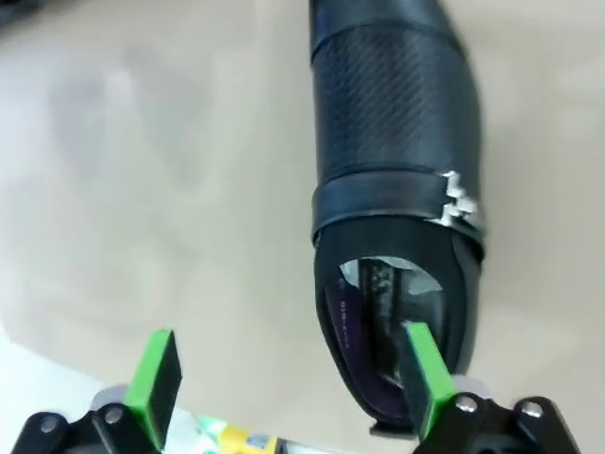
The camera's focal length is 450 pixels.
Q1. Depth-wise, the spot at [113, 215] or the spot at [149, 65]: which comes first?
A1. the spot at [149, 65]

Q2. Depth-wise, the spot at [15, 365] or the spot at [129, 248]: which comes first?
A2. the spot at [129, 248]

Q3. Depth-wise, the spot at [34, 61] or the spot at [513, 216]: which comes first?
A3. the spot at [513, 216]

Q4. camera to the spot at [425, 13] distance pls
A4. 0.21 metres

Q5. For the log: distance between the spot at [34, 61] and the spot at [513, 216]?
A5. 0.42 metres

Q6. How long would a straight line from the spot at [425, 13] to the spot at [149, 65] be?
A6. 0.21 metres

